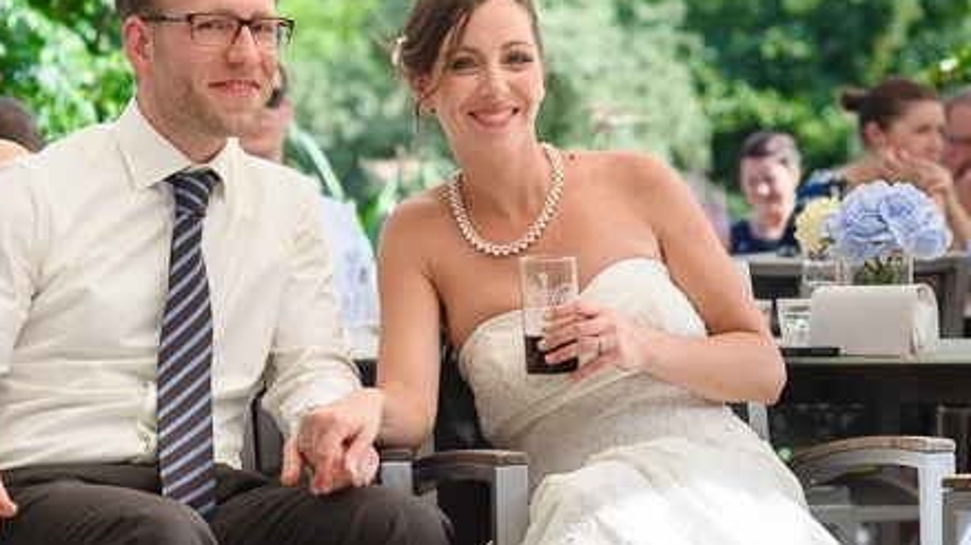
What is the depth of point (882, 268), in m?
3.572
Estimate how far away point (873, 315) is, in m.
3.490
